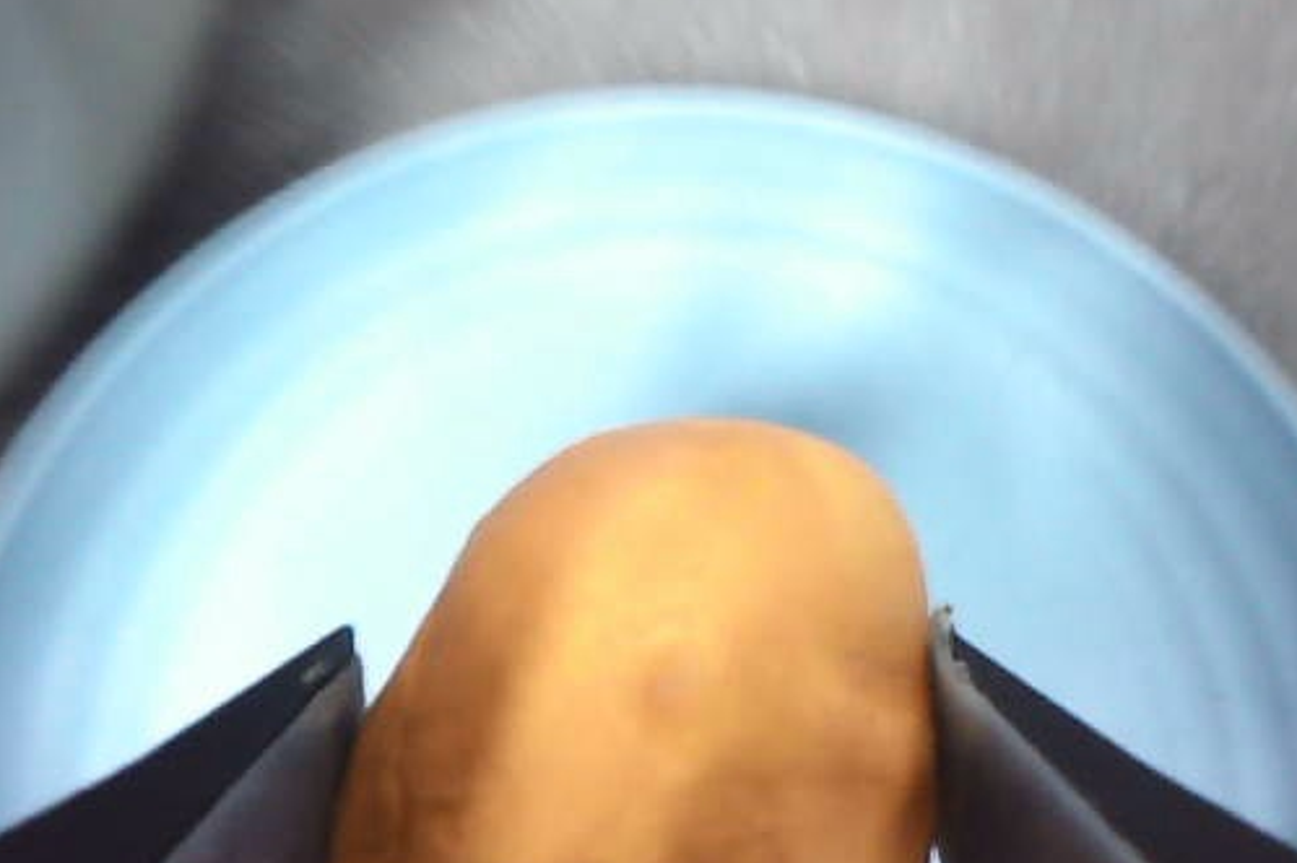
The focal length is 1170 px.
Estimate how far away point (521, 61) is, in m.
0.205
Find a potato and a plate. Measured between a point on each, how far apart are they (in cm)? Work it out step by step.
Potato: at (648, 736), depth ≈ 9.6 cm
Plate: at (261, 469), depth ≈ 18.1 cm
Gap in the image plane ≈ 6.2 cm
Depth gap = 18.1 - 9.6 = 8.5 cm
Distance = sqrt(gap in the image plane^2 + depth gap^2) = sqrt(6.2^2 + 8.5^2) = 10.5 cm
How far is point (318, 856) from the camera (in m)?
0.115
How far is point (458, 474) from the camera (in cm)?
18.3
